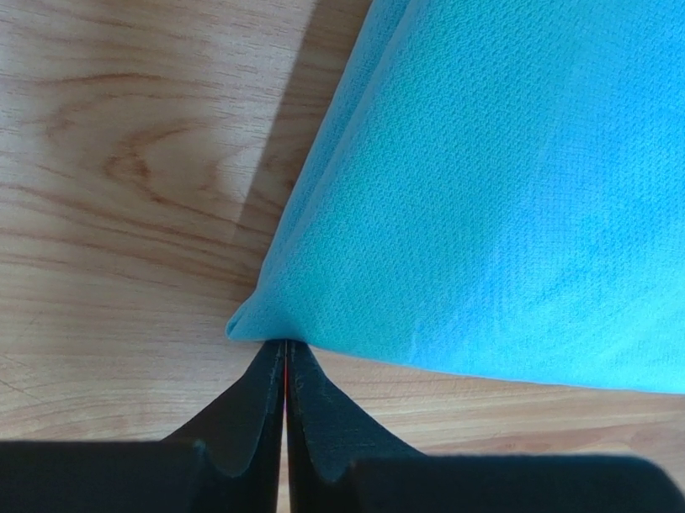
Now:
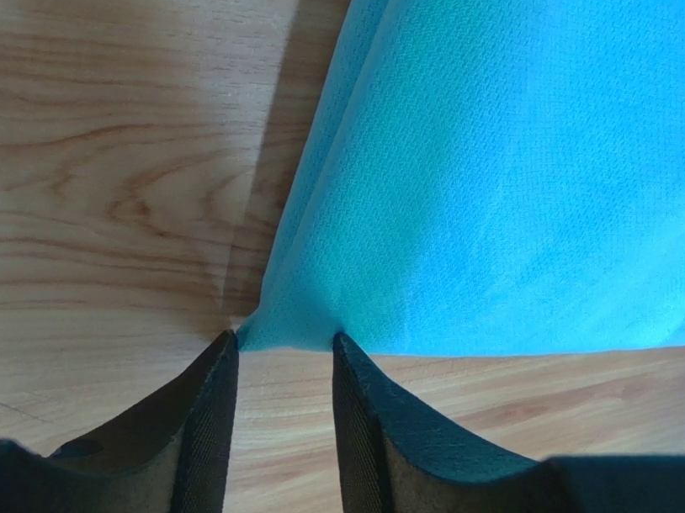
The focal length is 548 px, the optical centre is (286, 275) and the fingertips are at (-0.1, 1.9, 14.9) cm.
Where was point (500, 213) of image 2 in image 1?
[526, 216]
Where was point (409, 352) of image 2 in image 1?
[411, 364]
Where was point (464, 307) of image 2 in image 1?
[476, 320]
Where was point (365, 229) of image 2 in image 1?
[377, 221]
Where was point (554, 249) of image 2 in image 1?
[581, 266]
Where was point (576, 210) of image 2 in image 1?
[610, 226]
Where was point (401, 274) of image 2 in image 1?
[413, 276]
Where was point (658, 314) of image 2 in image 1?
[681, 355]
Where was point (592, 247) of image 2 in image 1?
[621, 269]
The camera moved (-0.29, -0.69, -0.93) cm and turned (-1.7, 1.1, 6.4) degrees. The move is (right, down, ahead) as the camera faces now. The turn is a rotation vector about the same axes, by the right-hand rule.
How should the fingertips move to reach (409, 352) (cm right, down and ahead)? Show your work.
In image 1: (411, 364)
Lens distortion: small
Without the rotation = (411, 364) rotated by (1.7, -1.1, -6.4) degrees = (408, 333)
Parallax in y = 333 − 352 = -19 px
Pixels from centre = 333 − 275 = 58 px
Depth = (focal length × move down − pixels from centre × move ahead) ÷ parallax = (548 × (-0.69) − 58 × (-0.93)) ÷ (-19) = (-378.12 − (-53.94)) ÷ (-19) = -324.18 ÷ (-19) = 17.1 cm
Right of the camera = (x − centre x) × depth ÷ focal length = (409 − 286) × 17.1 ÷ 548 = 3.8 cm
Down from the camera = (y − centre y) × depth ÷ focal length = (352 − 275) × 17.1 ÷ 548 = 2.4 cm
From the fingertips = (right, down, depth) − fingertips = (3.8, 2.4, 17.1) − (-0.1, 1.9, 14.9) = (3.9, 0.5, 2.2) cm
Between the fingers? no
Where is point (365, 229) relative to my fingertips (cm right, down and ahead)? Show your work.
In image 1: (377, 221)
Lens distortion: small
Without the rotation = (377, 221) rotated by (1.7, -1.1, -6.4) degrees = (359, 195)
Parallax in y = 195 − 229 = -34 px
Pixels from centre = 195 − 275 = -80 px
Depth = (focal length × move down − pixels from centre × move ahead) ÷ parallax = (548 × (-0.69) − (-80) × (-0.93)) ÷ (-34) = (-378.12 − 74.4) ÷ (-34) = -452.52 ÷ (-34) = 13.3 cm
Right of the camera = (x − centre x) × depth ÷ focal length = (365 − 286) × 13.3 ÷ 548 = 1.9 cm
Down from the camera = (y − centre y) × depth ÷ focal length = (229 − 275) × 13.3 ÷ 548 = -1.1 cm
From the fingertips = (right, down, depth) − fingertips = (1.9, -1.1, 13.3) − (-0.1, 1.9, 14.9) = (2.0, -3.0, -1.6) cm
Between the fingers? no
